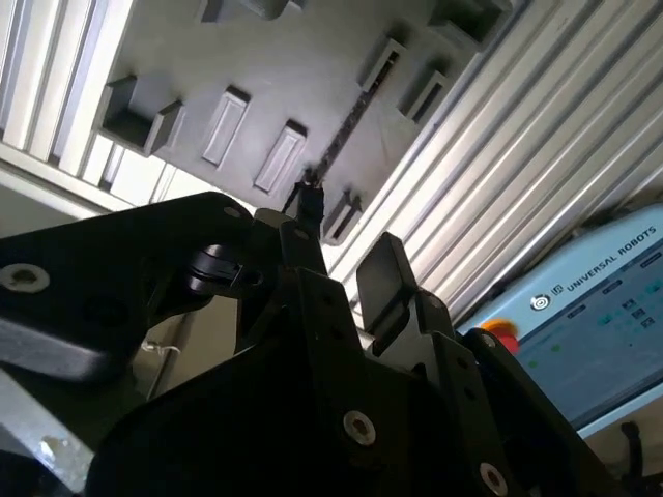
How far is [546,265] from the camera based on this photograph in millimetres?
344

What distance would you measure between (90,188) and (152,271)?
0.29 m

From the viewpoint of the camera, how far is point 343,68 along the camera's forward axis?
0.28m

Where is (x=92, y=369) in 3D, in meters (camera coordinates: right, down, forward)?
(-0.037, 0.019, 0.062)

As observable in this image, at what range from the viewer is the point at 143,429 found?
5.6 cm

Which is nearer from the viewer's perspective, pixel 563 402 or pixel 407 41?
pixel 407 41

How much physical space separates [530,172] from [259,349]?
1.040 ft

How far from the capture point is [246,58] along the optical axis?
0.28m

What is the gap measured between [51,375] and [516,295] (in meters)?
0.36

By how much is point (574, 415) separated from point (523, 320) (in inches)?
6.42

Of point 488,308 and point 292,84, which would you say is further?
point 488,308

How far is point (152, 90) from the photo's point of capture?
0.939ft

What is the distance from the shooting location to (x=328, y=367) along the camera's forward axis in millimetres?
71

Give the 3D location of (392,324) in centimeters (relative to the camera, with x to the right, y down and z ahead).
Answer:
(1.8, 2.2, 11.8)

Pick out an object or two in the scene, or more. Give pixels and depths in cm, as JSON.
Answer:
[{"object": "tray", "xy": [270, 63], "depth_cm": 27.8}, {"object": "slim dark strip", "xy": [346, 129], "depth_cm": 30.2}]

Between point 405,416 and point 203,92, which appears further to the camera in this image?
point 203,92

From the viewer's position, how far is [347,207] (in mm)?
313

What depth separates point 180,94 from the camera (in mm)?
287
